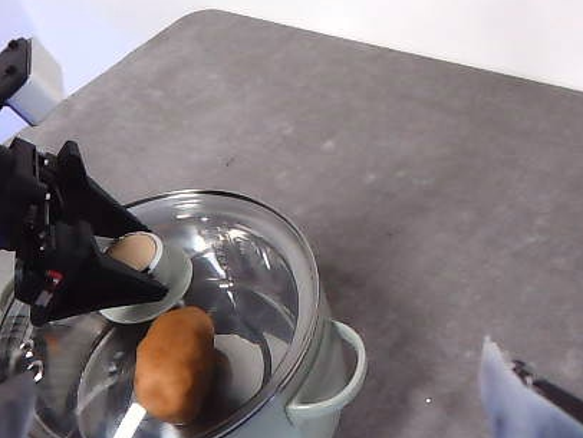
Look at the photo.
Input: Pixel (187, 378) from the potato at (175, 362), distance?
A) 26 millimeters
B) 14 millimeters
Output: B) 14 millimeters
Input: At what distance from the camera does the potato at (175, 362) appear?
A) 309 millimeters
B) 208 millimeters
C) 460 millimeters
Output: C) 460 millimeters
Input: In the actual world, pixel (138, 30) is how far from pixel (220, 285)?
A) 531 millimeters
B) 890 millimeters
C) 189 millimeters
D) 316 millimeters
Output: B) 890 millimeters
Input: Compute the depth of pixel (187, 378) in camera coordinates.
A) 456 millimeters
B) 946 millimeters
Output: A) 456 millimeters
